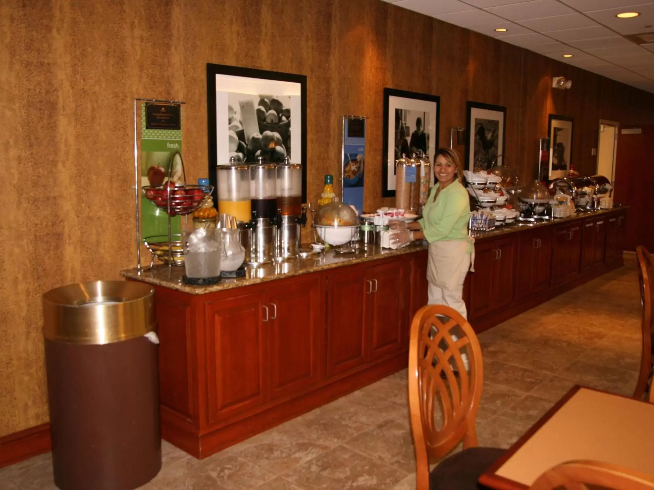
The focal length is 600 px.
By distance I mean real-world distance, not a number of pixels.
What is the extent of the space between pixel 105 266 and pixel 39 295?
1.23 feet

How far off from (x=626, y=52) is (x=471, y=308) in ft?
13.8

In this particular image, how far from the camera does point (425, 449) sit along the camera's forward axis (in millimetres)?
1878

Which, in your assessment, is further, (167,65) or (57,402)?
(167,65)

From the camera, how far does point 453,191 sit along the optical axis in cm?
396

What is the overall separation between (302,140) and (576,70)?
5820 mm

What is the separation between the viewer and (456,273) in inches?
160

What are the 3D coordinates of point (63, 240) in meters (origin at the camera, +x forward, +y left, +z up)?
(3.07, 1.37, 0.02)

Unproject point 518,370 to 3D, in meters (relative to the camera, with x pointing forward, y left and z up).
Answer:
(4.42, -1.40, -0.92)

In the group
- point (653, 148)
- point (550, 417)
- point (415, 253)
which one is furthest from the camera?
point (653, 148)

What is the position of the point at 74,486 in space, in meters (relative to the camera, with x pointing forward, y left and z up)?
(2.68, 1.15, -1.10)

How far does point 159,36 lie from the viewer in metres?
3.34

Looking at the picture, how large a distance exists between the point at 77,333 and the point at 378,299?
2.04m

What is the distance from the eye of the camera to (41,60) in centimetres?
290

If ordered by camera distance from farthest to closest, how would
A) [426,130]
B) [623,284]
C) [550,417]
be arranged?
[623,284]
[426,130]
[550,417]

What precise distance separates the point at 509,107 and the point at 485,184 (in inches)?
65.3

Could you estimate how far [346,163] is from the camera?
15.4 ft

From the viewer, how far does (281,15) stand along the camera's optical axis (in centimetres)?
404

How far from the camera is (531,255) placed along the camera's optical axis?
6.01 metres

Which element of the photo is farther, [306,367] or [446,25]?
[446,25]

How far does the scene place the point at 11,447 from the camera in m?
2.99

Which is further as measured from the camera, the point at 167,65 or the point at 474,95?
the point at 474,95

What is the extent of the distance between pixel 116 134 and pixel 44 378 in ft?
4.42
